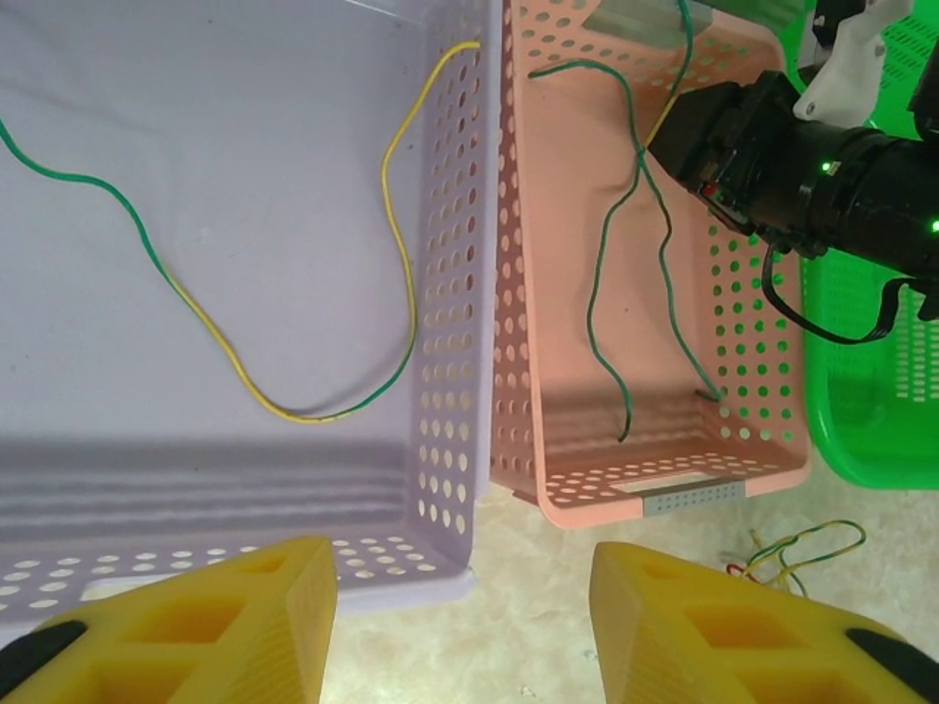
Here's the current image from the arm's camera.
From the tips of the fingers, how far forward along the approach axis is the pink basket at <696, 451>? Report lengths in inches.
10.9
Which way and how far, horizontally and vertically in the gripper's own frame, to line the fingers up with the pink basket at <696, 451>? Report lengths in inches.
6.6 right, then 6.8 down
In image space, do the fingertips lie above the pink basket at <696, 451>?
no
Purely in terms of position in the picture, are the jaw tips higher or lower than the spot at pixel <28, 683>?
higher
